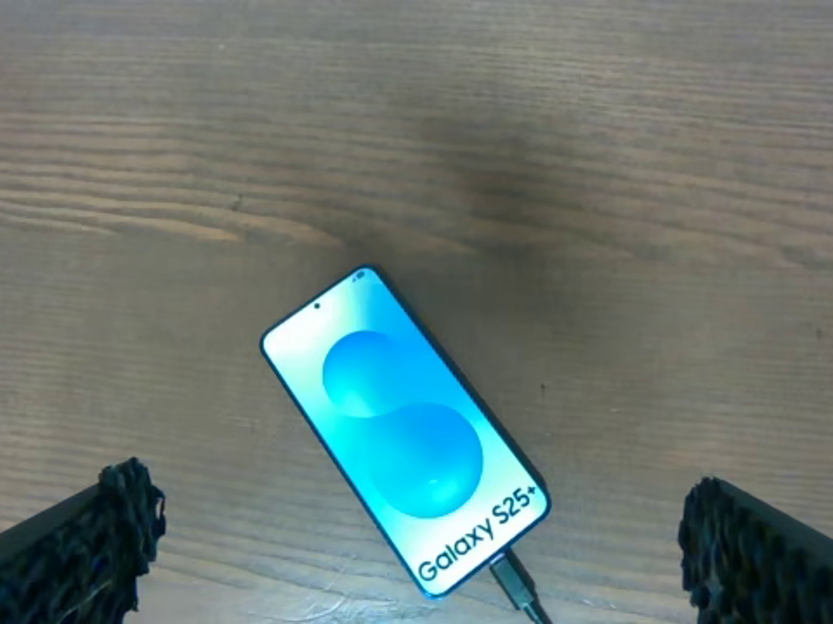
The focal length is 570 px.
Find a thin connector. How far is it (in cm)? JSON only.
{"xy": [509, 571], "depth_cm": 26.2}
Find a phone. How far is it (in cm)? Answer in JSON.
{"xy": [443, 479], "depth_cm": 26.8}
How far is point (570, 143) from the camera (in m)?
0.330
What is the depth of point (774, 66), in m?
0.339
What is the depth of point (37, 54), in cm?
36.8
